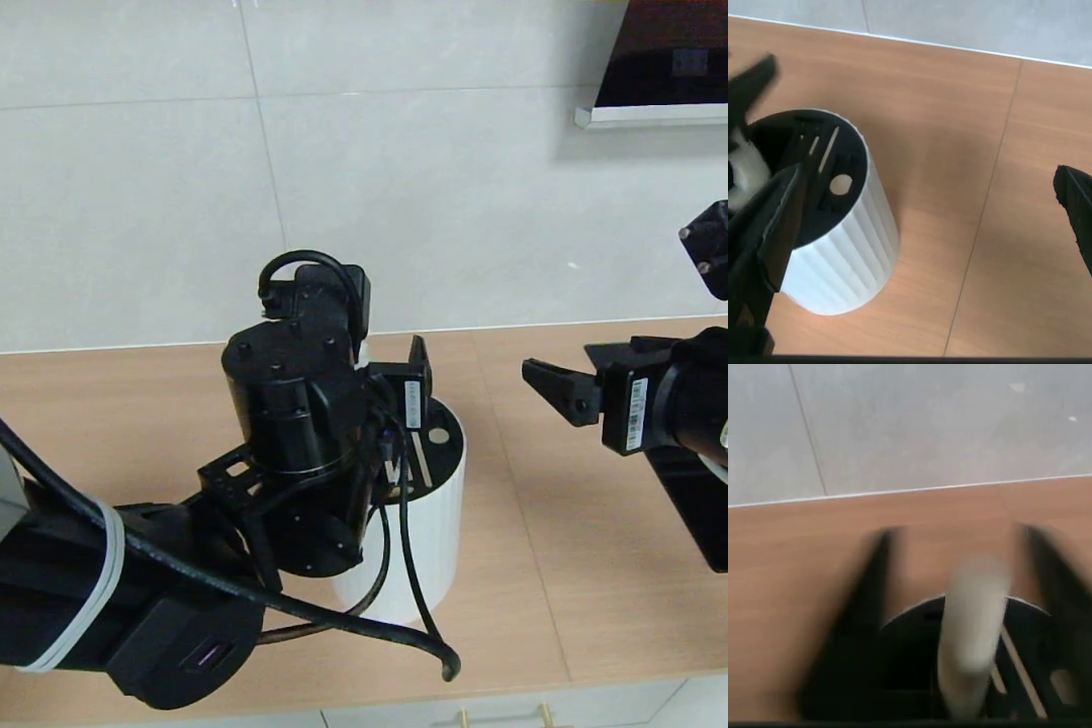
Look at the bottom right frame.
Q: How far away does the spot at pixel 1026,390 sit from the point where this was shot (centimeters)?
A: 51
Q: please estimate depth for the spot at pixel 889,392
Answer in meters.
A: 0.49
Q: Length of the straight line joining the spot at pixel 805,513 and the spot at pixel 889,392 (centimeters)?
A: 24
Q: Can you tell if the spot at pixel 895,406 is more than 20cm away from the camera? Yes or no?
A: yes
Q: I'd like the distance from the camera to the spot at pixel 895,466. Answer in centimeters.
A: 59
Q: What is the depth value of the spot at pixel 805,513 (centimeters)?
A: 58
